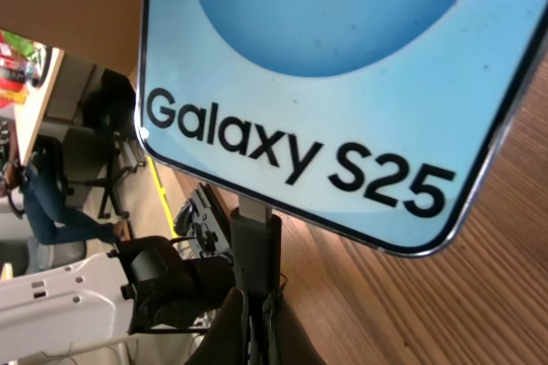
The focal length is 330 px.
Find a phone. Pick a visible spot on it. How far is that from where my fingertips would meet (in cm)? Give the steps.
Where the fingertips would meet: pixel (257, 302), depth ≈ 9.5 cm
Phone: pixel (332, 105), depth ≈ 5.4 cm
Ahead = object depth − fingertip depth = 5.4 − 9.5 = -4.1 cm
Right of the fingertips ≈ 1.2 cm
Down from the fingertips ≈ -4.7 cm
Straight-line distance = √(ahead² + right² + down²) = √((-4.1)² + 1.2² + (-4.7)²) = 6.4 cm
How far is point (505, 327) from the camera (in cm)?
23.8
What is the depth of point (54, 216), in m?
1.969
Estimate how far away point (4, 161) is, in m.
2.036
